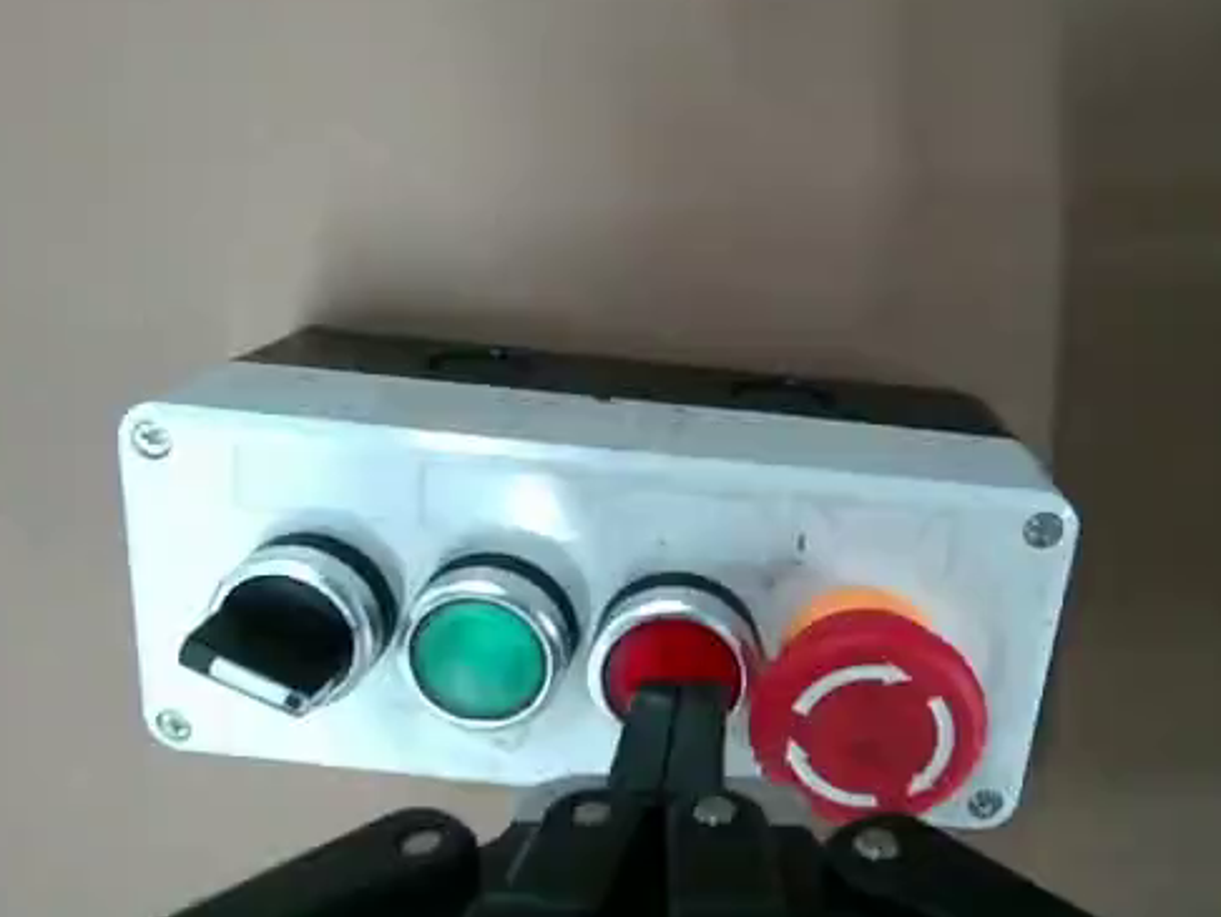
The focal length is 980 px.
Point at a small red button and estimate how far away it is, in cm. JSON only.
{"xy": [674, 651], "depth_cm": 16.4}
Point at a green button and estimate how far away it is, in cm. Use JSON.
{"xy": [478, 651], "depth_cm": 16.5}
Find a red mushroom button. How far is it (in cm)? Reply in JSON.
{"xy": [868, 712], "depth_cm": 15.7}
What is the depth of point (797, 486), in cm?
16.9
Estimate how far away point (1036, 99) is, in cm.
21.3
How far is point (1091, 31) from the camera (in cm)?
20.9
